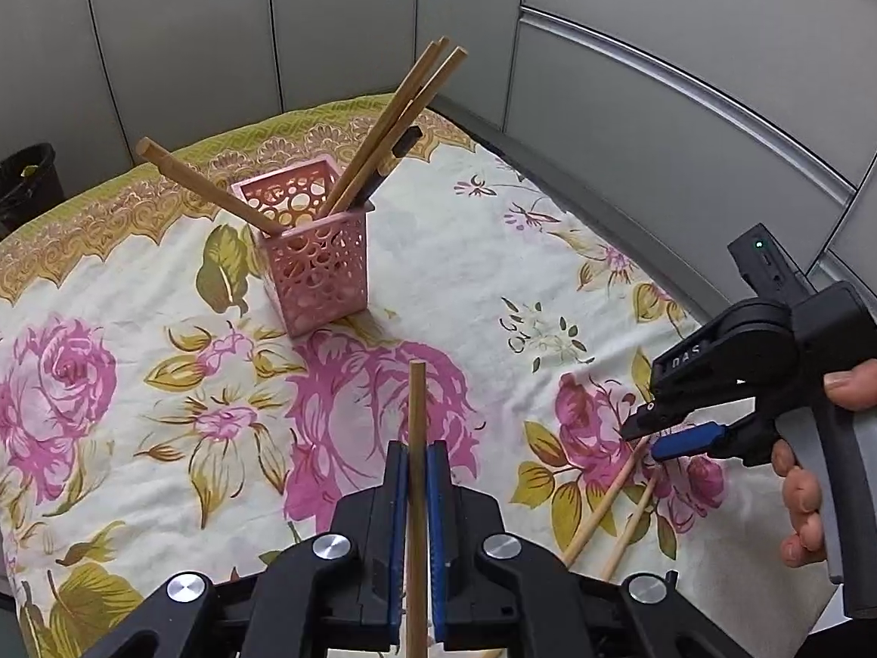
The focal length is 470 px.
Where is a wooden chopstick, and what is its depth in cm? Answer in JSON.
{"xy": [175, 169], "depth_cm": 16.4}
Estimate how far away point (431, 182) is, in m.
0.474
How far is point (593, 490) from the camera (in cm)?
27.5
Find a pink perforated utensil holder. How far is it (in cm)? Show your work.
Location: (317, 262)
Edges: (262, 261), (365, 228)
Apparent size = √((365 − 262)² + (261 − 228)²) = 108 px
Physical size ≈ 7.0 cm
Distance = focal length × physical size ÷ apparent size = 470 × 7.0 ÷ 108 = 30.5 cm
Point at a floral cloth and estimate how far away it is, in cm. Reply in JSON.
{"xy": [162, 432], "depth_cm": 28.6}
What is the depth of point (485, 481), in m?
0.279
